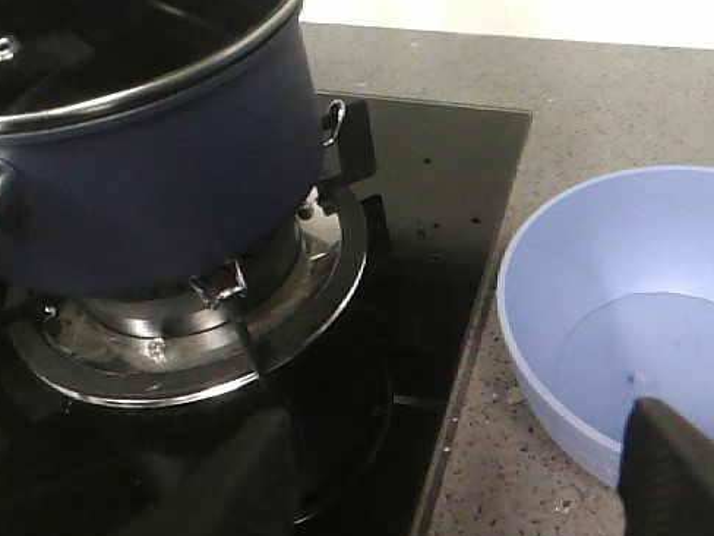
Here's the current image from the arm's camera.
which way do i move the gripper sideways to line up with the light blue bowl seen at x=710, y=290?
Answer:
right
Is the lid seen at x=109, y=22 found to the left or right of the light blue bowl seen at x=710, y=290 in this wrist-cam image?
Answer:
left
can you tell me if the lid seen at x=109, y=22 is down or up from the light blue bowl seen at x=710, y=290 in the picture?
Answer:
up
